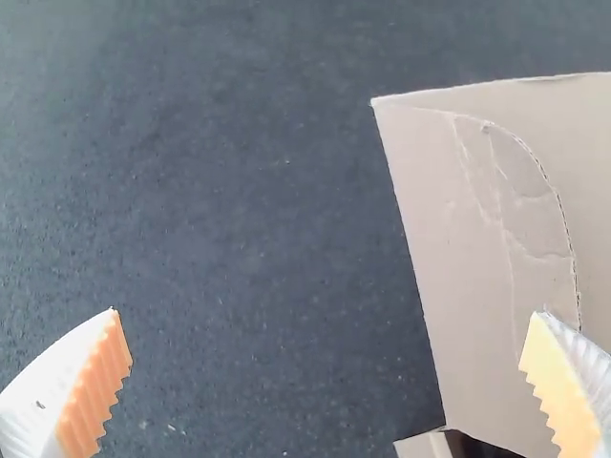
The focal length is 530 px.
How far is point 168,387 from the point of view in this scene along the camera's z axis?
26.7 cm

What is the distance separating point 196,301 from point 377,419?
0.394 feet

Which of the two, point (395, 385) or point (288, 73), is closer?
point (395, 385)

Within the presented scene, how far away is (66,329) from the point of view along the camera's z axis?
27.6 cm

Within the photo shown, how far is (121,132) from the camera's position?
0.337m

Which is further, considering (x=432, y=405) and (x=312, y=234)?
(x=312, y=234)

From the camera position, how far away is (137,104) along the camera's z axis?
0.348m

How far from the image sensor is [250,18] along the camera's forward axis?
0.390 metres

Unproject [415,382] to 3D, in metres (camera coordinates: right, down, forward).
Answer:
(0.047, 0.078, 0.276)

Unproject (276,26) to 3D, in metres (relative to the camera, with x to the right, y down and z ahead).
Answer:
(-0.042, -0.168, 0.387)

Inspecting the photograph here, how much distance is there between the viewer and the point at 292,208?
1.041 feet

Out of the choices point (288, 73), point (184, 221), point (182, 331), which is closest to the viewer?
point (182, 331)

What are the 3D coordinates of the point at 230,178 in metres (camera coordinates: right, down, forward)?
(-0.062, -0.037, 0.324)

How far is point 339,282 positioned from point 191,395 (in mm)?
105

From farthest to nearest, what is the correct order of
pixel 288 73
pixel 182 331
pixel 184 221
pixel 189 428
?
1. pixel 288 73
2. pixel 184 221
3. pixel 182 331
4. pixel 189 428

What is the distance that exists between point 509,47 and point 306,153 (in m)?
0.206

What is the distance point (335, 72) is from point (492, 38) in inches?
5.71

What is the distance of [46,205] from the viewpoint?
1.017 ft

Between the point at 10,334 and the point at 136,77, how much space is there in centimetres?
21.1

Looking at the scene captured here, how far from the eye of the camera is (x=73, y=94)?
1.155 feet

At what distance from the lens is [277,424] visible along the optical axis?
0.863ft

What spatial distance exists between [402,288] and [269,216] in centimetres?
8.9
